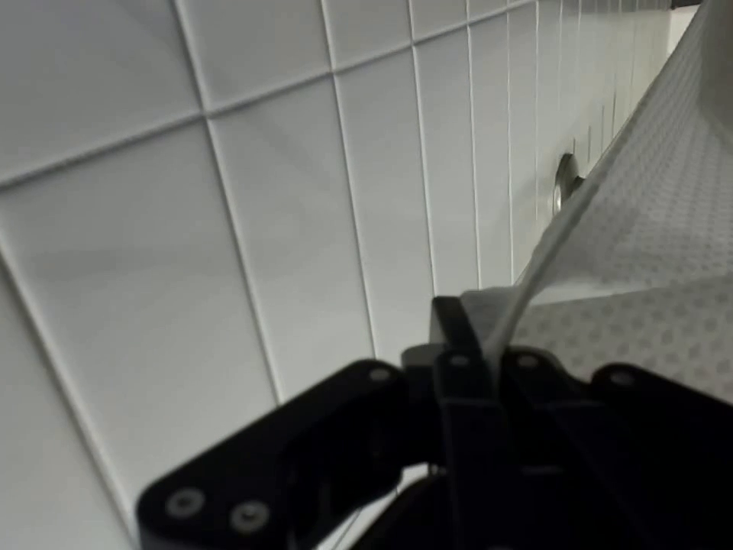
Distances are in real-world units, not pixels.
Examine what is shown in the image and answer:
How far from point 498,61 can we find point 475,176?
88 mm

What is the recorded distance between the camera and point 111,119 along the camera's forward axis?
6.66 inches

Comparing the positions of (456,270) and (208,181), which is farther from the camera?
(456,270)

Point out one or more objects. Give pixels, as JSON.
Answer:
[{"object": "round metal fitting", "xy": [565, 182]}]

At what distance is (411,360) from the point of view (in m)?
0.140

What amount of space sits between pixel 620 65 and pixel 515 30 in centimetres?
46.8

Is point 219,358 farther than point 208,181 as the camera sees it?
Yes

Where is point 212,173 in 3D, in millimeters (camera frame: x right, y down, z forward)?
(-57, -37, 206)

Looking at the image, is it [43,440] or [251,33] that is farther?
[251,33]

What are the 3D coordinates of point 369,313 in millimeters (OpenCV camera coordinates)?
(2, 22, 319)

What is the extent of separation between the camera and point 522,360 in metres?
0.127

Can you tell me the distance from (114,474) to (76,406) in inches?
1.27

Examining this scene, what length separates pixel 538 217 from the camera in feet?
1.874

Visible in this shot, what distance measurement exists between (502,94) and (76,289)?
357 mm

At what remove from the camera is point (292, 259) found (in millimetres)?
253

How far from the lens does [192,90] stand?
19.1cm

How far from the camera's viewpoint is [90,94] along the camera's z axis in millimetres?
162

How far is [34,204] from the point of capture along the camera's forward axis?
155 mm
